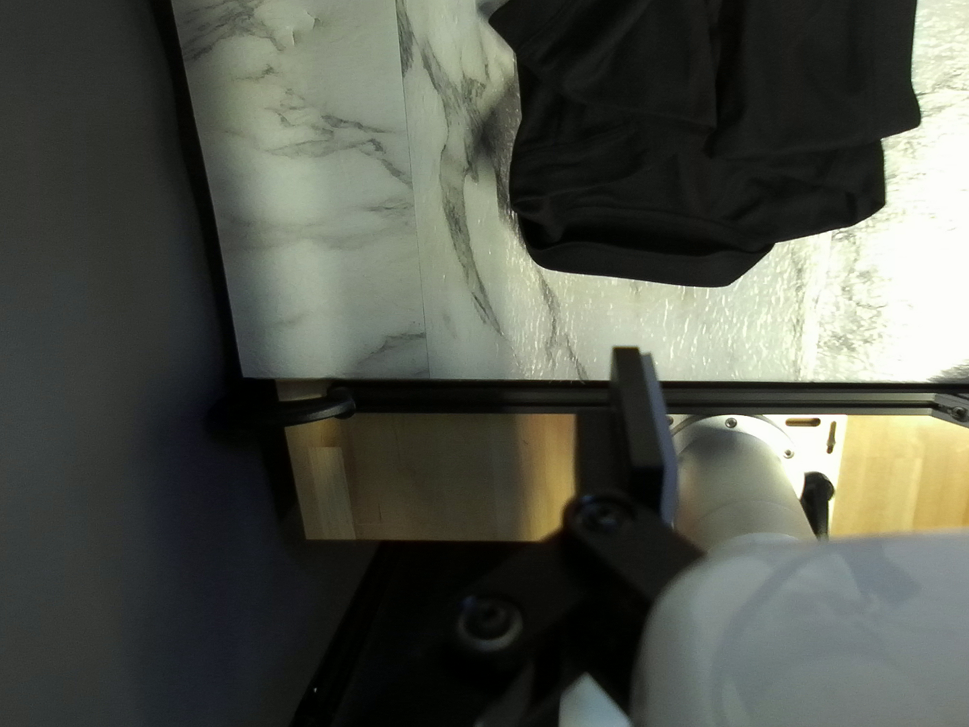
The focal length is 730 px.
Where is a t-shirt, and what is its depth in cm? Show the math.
Pixel: (714, 107)
Endpoints: (515, 143), (880, 143)
Span in pixels = 880 − 515 = 365 px
Real span ≈ 24.8 cm
Depth = focal length × real span / span in pixels = 730 × 24.8 / 365 = 49.6 cm
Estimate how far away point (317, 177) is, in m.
0.541
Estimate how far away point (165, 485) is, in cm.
53.7
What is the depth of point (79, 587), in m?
0.453
